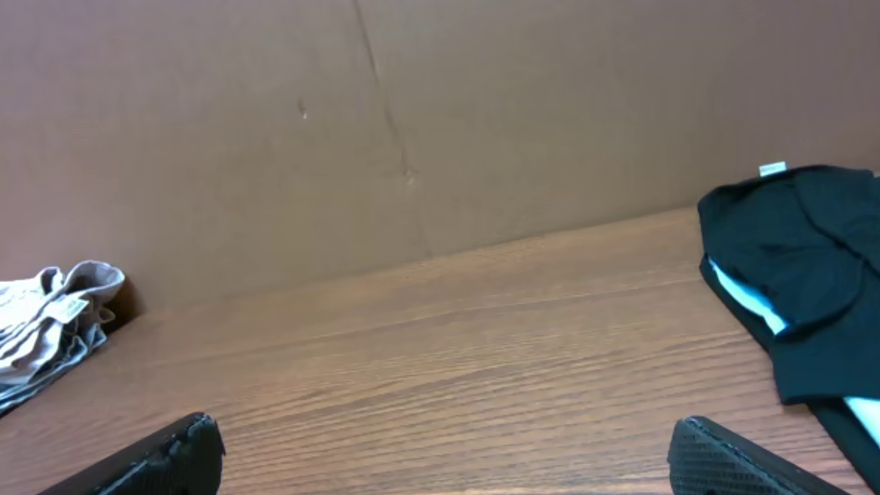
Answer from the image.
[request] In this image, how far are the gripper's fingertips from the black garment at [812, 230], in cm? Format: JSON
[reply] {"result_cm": 43.3}
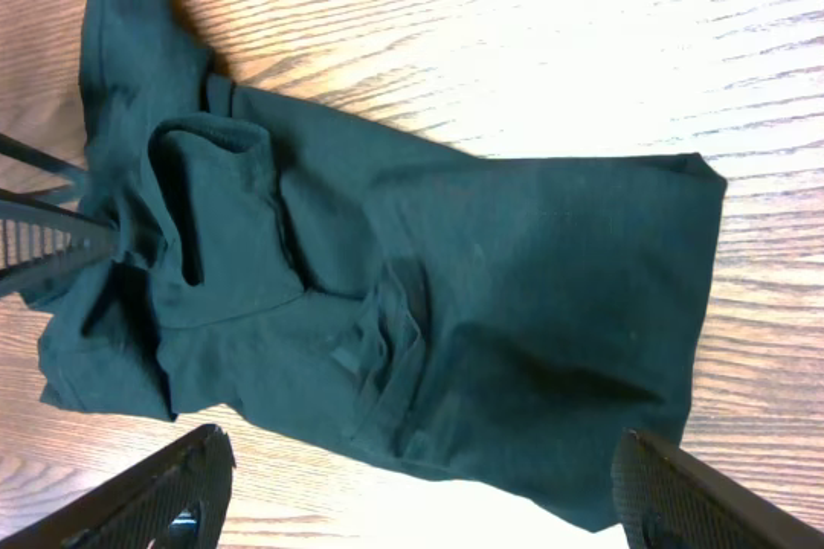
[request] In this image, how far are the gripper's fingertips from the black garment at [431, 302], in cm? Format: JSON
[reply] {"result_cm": 16.3}
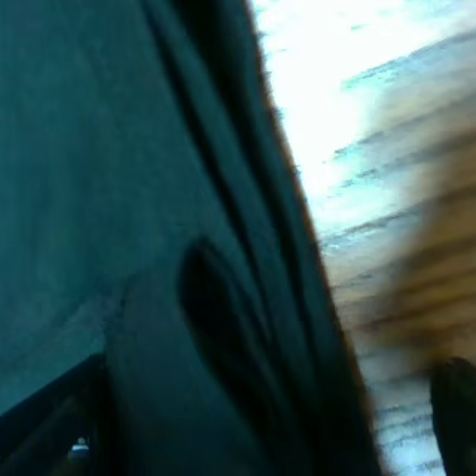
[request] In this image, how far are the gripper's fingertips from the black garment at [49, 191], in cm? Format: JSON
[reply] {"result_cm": 6.6}
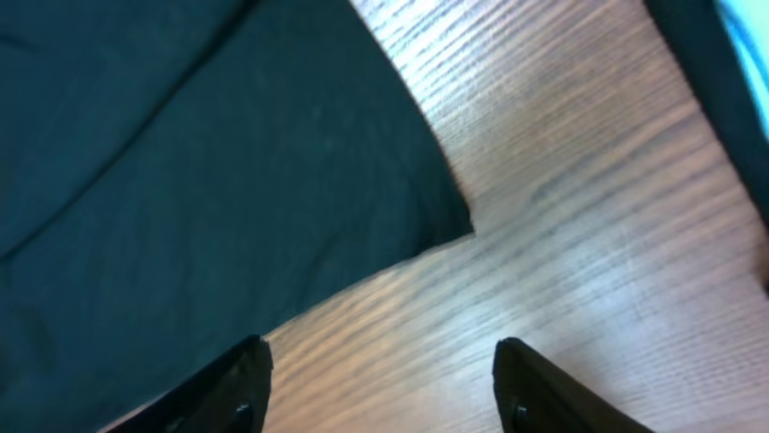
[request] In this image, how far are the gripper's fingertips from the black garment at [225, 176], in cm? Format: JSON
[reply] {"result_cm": 15.8}
